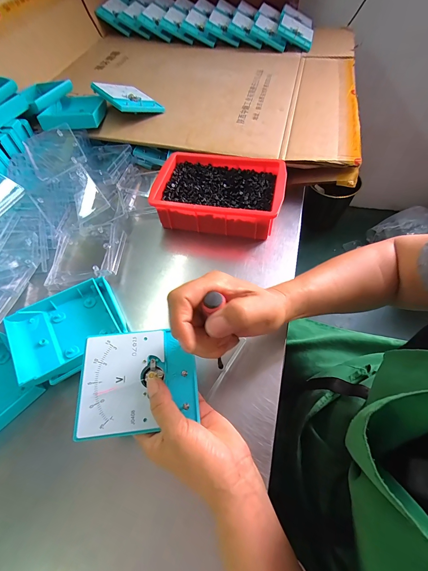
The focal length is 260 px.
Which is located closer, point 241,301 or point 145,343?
point 241,301

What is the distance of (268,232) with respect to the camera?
1.341ft

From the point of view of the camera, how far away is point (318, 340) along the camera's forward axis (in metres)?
0.53

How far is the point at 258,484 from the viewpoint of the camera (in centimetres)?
22.1

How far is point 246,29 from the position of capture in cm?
66.9

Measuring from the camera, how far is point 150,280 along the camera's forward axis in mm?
390

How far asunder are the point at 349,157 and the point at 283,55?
44.4 cm

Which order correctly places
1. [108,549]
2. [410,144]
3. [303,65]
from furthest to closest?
1. [410,144]
2. [303,65]
3. [108,549]

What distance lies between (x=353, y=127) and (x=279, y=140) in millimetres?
151

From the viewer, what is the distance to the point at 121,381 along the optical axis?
255 mm

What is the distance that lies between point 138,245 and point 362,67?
3.064 feet

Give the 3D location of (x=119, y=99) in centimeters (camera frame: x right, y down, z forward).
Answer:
(-17.4, -34.0, 47.4)

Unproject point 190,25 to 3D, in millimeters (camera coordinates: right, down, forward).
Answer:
(-62, -679, 676)

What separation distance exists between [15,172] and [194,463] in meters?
0.54

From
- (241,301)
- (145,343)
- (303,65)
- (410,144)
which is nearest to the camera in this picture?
(241,301)

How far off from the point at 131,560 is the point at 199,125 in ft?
2.29

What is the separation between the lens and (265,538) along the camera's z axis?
198 mm

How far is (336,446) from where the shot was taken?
33.3 centimetres

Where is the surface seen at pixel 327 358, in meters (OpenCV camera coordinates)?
(0.222, 0.144, 0.508)

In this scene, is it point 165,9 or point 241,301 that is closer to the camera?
point 241,301

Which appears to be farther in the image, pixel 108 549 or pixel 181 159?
pixel 181 159

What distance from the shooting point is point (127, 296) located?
1.249 ft

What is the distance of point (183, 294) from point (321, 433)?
12.10 inches
